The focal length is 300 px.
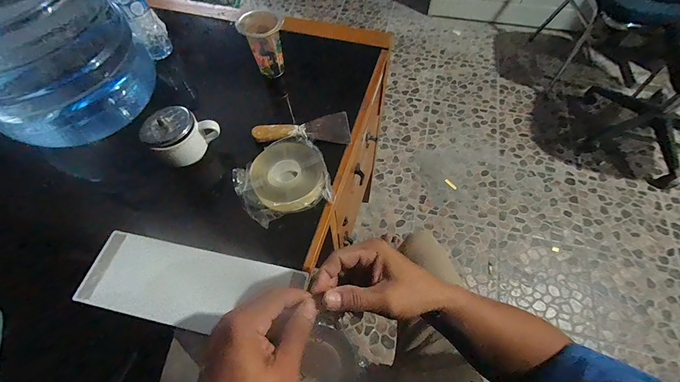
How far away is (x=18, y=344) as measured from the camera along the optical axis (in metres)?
0.60

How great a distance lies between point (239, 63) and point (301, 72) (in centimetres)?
19.8

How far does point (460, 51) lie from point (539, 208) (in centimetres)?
104.1

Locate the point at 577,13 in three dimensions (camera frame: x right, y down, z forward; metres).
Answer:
(1.229, -0.923, 1.543)

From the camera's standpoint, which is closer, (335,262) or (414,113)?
(335,262)

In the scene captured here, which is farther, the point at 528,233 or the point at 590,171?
the point at 590,171

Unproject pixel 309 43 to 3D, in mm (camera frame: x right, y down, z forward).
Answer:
(-65, -319, 644)

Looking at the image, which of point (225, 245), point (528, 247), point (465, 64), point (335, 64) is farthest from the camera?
point (465, 64)

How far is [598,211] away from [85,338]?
1826 mm

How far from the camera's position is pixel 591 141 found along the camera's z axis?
1.48 m

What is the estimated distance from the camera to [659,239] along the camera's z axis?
4.038 ft

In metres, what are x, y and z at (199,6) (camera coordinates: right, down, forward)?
(-0.328, -0.431, 0.694)

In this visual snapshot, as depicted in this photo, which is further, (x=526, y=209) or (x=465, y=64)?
(x=465, y=64)

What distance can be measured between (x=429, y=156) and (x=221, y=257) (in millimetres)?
1190

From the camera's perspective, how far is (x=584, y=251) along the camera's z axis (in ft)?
3.90

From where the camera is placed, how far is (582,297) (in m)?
1.11

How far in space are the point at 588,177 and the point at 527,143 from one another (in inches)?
11.64

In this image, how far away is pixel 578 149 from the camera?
1.46m

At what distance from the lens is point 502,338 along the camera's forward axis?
1.091ft

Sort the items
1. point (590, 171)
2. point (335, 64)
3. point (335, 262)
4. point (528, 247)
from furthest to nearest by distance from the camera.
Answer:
point (590, 171)
point (528, 247)
point (335, 64)
point (335, 262)

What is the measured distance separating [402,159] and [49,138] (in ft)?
3.94

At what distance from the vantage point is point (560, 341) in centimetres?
36.3

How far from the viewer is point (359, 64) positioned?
2.094 ft
